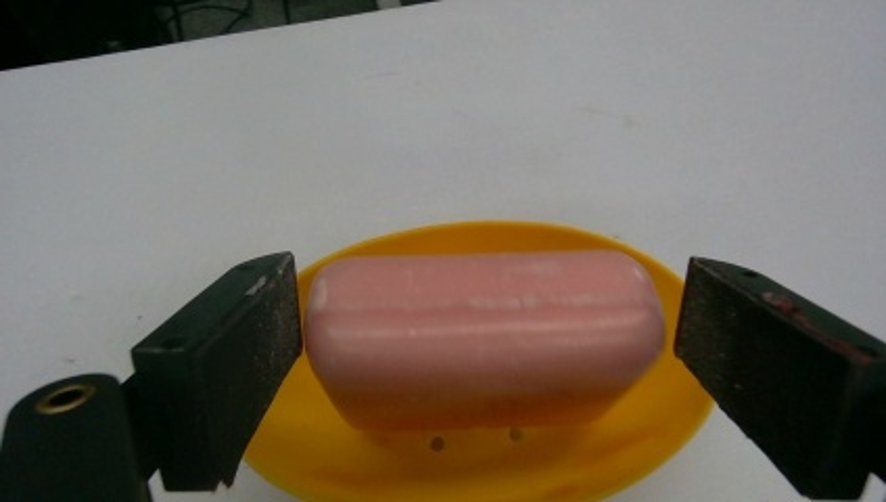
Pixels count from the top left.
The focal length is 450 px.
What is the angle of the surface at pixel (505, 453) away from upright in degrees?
48
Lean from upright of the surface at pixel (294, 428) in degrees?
36
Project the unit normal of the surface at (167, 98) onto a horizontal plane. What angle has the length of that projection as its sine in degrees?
0
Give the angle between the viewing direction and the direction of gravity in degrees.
29
